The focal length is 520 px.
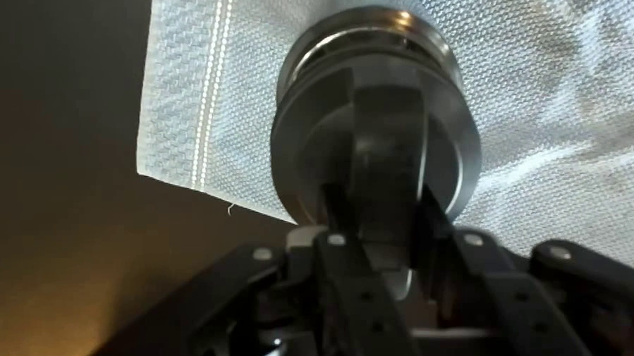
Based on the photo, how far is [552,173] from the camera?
0.452m

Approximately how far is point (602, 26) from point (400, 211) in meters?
0.327

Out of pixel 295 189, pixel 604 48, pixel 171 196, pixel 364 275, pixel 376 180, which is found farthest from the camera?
pixel 171 196

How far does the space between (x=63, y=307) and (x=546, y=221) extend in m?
0.509

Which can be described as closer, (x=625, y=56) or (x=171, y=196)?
(x=625, y=56)

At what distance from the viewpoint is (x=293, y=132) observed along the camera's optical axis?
0.178 m

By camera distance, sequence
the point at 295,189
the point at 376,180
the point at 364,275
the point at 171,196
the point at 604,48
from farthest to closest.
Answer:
1. the point at 171,196
2. the point at 604,48
3. the point at 295,189
4. the point at 376,180
5. the point at 364,275

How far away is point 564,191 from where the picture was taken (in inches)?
18.04

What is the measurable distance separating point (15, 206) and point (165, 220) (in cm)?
16.2

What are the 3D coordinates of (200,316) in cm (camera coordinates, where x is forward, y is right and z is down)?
(9.9, -2.3, 2.7)

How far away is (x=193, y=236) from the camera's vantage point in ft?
1.674

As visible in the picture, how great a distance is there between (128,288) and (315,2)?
356 mm

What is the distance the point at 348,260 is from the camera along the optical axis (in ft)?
0.400

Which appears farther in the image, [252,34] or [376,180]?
[252,34]

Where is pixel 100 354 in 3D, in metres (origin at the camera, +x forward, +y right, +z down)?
(0.089, -0.038, 0.031)

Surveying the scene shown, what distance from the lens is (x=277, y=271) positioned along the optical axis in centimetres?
12.4

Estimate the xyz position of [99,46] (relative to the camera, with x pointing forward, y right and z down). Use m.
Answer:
(0.436, -0.189, -0.114)

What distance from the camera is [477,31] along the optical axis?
1.336ft

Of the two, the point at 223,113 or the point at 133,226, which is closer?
the point at 223,113

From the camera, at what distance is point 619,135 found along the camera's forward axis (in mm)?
431

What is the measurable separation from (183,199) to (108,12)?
0.593 feet

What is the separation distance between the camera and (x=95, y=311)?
566mm

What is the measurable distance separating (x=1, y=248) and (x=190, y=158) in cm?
25.5
